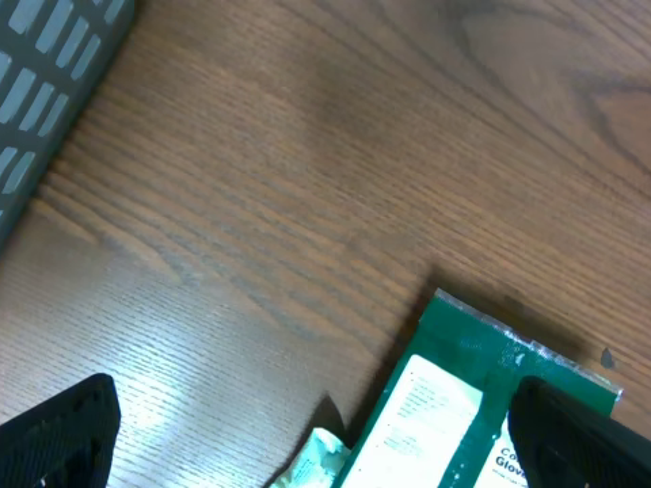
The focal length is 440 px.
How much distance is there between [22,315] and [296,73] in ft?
0.81

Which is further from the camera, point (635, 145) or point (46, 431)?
point (635, 145)

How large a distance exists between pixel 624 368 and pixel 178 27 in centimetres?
41.0

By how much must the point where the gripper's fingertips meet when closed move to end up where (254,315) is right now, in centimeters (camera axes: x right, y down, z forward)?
(-4.5, 1.6, 20.9)

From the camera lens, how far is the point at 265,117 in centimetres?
30.1

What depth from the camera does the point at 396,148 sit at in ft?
1.03

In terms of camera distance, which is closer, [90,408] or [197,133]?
[90,408]

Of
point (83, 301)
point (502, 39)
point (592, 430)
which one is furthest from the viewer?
point (502, 39)

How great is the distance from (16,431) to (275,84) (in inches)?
10.74

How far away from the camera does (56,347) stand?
0.29 metres

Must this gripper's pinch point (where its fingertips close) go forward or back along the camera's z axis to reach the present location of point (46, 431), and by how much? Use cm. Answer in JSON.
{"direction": "back", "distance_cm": 2.5}

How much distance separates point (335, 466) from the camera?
0.29 metres

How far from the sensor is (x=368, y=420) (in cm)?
29.7

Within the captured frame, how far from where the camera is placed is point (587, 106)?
0.33 m

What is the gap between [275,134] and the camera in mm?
302

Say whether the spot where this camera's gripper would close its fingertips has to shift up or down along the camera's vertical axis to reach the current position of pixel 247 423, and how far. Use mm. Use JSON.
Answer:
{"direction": "down", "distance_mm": 92}

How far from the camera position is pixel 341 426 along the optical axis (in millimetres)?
315

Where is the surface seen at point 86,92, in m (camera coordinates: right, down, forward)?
(-0.149, -0.094, 0.267)

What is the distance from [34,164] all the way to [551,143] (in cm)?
34.5

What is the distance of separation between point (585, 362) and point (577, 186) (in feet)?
0.44

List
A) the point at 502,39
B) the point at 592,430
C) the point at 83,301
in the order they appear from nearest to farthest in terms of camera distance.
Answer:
1. the point at 592,430
2. the point at 83,301
3. the point at 502,39

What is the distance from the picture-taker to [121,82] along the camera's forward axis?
0.29 m

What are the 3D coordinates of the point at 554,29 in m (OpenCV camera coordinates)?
(0.167, -0.158, 0.325)

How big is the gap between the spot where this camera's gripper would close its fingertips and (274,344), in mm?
217

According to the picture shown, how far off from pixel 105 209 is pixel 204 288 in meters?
0.08

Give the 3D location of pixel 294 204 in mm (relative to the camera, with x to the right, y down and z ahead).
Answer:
(-21, -28, 305)

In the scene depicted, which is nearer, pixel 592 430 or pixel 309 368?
pixel 592 430
